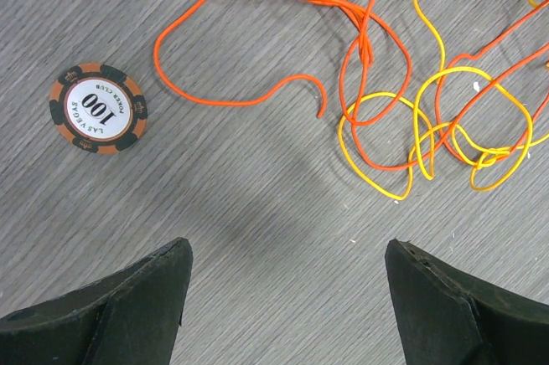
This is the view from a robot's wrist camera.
Question: Of the gripper's right or left sides in the wrist camera view, which one has the poker chip @ (x=97, y=100)?
Answer: left

Question: If the poker chip @ (x=97, y=100) were pushed a little toward the left edge of the frame, would it get farther from the centre?
Answer: yes

